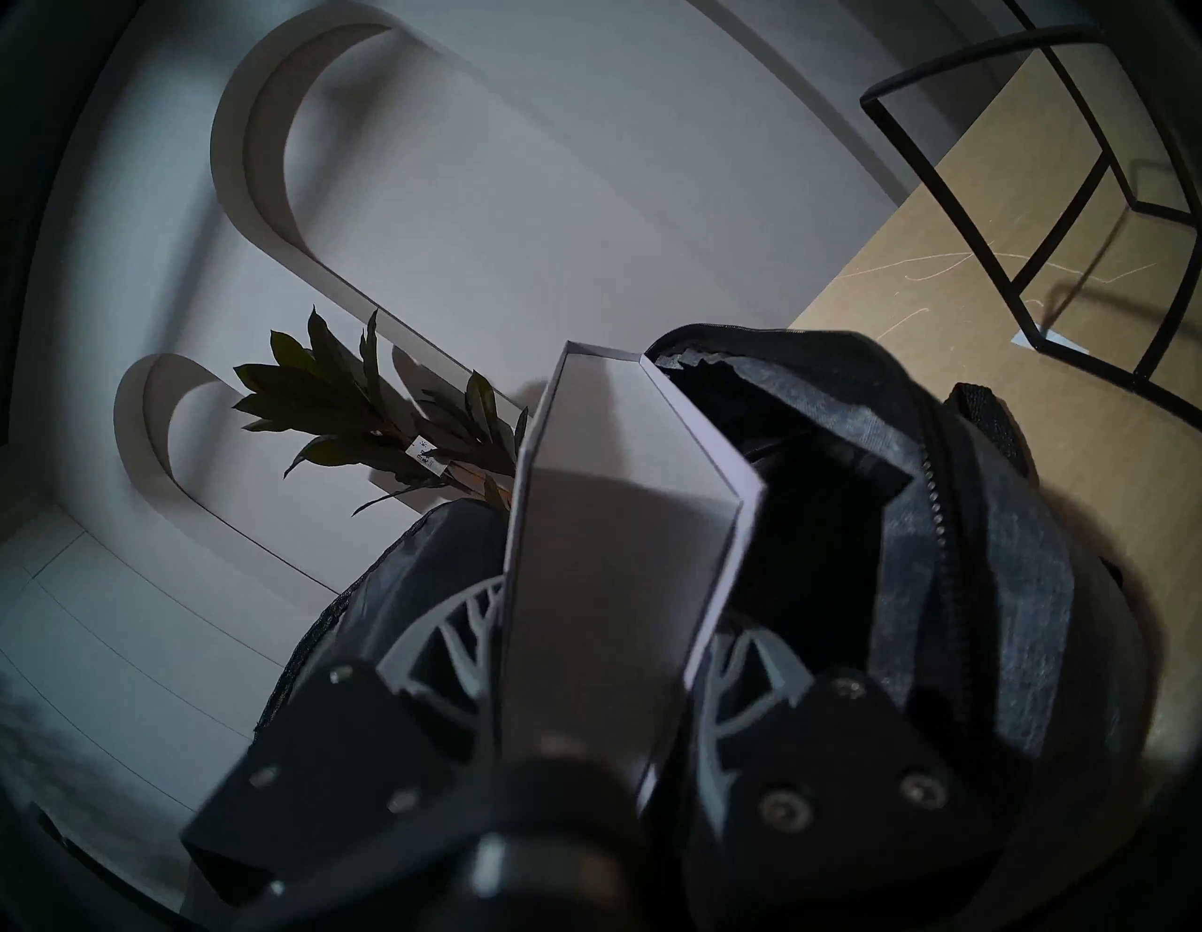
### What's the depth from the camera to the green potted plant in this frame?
approximately 121.4 cm

